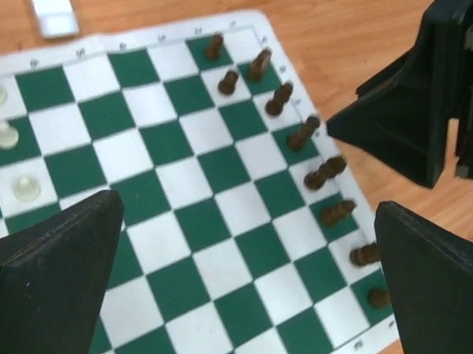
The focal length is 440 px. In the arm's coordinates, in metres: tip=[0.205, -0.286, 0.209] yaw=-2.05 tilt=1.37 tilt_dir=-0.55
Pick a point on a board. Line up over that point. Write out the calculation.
Board: pixel (237, 314)
Going straight down, the gripper lands at: (164, 299)
Offset right in the image ≈ 0.055 m
Offset up in the image ≈ -0.006 m
Image right, in the arm's axes = (cos(yaw), sin(yaw)) = (cos(-2.05), sin(-2.05)) = (-0.461, -0.887)
Image up, in the arm's axes = (-sin(yaw), cos(yaw)) = (0.887, -0.461)
Move = offset right × image right + offset up × image up = 0.055 × (-0.461, -0.887) + (-0.006) × (0.887, -0.461) = (-0.031, -0.046) m
Target = tip + move = (0.205, -0.286) + (-0.031, -0.046) = (0.174, -0.332) m
Distance to move = √((-0.031)² + (-0.046)²) = 0.055 m
Lined up before the move (within 0.02 m)? 0.055 ≥ 0.02, so no
